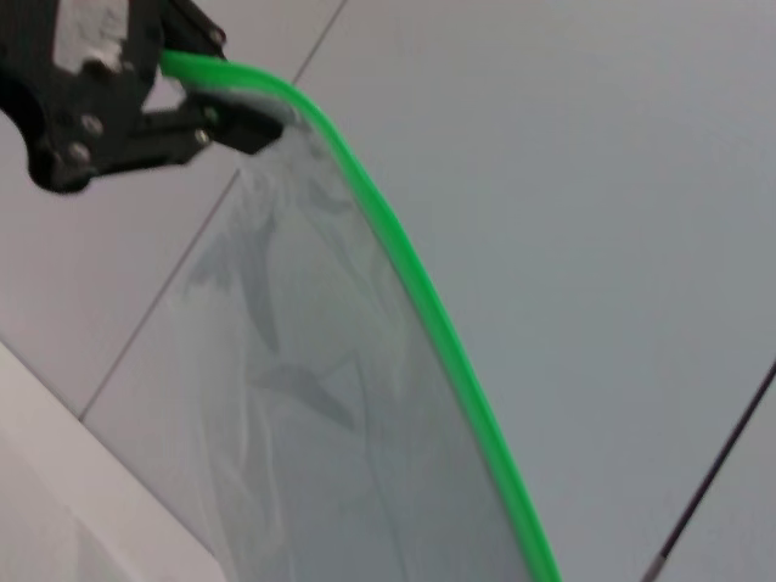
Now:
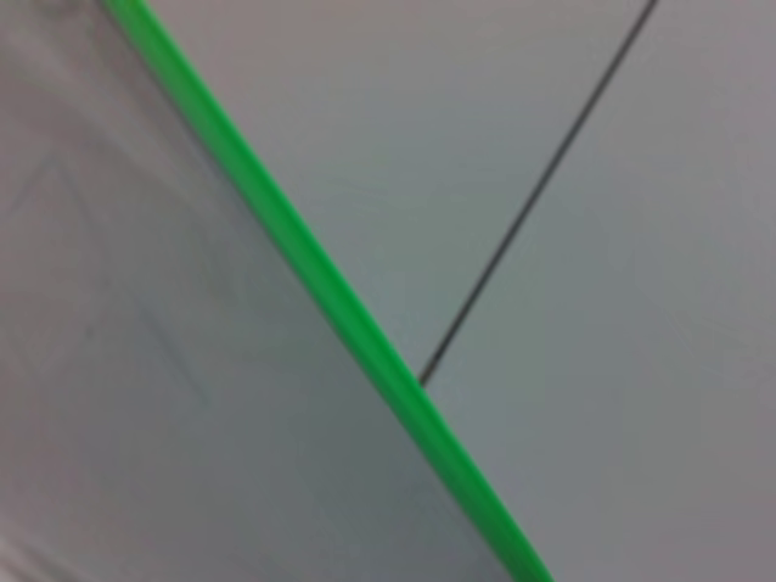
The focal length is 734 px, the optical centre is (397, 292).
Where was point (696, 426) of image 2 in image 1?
out of view
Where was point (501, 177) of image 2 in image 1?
[734, 368]
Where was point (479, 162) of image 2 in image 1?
[708, 352]
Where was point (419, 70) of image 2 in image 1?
[637, 258]
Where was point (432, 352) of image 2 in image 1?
[666, 552]
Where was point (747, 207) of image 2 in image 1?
out of view
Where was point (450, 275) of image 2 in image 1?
[683, 469]
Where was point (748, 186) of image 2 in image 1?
out of view
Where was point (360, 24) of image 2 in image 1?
[574, 214]
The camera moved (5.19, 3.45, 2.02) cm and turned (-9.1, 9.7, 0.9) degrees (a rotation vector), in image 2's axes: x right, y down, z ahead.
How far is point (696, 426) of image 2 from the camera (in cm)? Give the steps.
Match in image 1: out of view, so can't triangulate
Depth by eye ≈ 32.9 cm
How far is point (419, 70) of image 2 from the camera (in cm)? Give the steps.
Match in image 1: (637, 258)
Lens distortion: small
With the camera's turn undone = (637, 258) rotated by (9.1, -9.7, -0.9) degrees = (507, 140)
Disparity in x = 507 - 419 = 88 px
Pixels from centre = 507 - 397 = 110 px
Depth = (focal length × move right - pixels from centre × move ahead) / disparity = (734 × 5.19 - 110 × 2.02) / 88 = (3809.46 - 222.2) / 88 = 3587.26 / 88 = 40.8 cm
